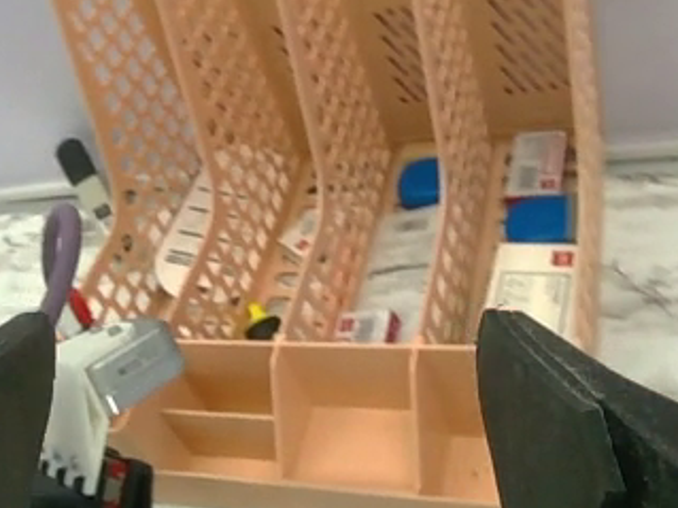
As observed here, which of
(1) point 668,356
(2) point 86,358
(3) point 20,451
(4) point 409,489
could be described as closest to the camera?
(3) point 20,451

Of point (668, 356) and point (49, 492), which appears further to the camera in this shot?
point (668, 356)

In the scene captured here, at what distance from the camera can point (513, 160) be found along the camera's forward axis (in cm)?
62.2

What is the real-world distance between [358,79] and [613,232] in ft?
0.68

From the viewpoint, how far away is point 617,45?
58.1cm

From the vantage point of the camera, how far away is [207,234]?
1.822 feet

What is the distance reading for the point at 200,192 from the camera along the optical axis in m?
0.68

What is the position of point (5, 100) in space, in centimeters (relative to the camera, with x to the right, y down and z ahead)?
(-30.9, -14.1, 75.6)

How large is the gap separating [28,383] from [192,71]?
0.44m

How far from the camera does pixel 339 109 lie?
56.7 cm

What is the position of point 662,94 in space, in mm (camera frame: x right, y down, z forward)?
(230, -114, 601)

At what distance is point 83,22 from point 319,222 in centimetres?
21.2

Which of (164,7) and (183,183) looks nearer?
(164,7)

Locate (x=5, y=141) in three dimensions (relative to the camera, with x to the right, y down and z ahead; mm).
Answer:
(-326, -110, 799)

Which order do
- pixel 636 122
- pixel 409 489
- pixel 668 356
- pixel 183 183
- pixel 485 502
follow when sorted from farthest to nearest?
pixel 183 183
pixel 636 122
pixel 668 356
pixel 409 489
pixel 485 502

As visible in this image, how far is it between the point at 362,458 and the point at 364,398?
34mm

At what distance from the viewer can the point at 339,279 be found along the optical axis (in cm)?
56.2

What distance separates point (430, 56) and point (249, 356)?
7.90 inches

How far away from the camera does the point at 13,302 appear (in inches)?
27.89

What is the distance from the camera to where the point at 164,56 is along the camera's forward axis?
0.65 m

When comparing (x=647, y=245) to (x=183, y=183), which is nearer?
(x=647, y=245)

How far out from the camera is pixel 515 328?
5.19 inches

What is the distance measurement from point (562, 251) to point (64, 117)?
0.47 m
